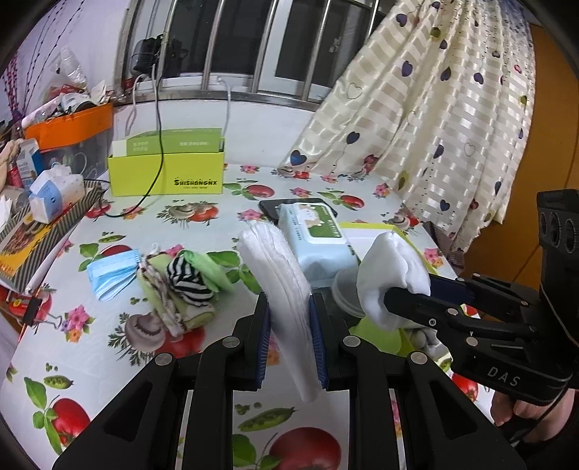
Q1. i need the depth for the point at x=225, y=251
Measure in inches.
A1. 13.0 inches

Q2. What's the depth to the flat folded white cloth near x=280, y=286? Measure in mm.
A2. 108 millimeters

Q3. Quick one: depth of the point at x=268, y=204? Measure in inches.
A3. 17.6 inches

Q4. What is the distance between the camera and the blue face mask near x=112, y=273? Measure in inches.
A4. 8.5 inches

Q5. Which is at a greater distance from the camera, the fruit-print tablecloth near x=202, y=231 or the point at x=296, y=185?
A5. The point at x=296, y=185

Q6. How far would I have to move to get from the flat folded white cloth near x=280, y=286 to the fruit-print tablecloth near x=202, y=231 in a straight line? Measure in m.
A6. 0.287 meters

